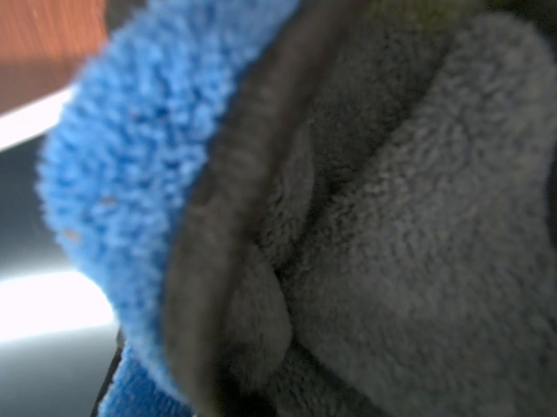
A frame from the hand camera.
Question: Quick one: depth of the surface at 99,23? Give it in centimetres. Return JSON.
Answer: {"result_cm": 7.9}

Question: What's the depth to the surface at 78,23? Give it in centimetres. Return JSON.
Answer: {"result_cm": 8.2}

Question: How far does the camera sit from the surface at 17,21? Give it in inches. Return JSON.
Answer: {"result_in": 3.6}

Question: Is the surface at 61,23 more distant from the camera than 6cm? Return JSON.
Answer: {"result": true}

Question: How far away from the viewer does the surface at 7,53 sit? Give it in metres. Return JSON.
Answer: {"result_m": 0.101}

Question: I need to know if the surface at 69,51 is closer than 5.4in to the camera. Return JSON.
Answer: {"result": true}

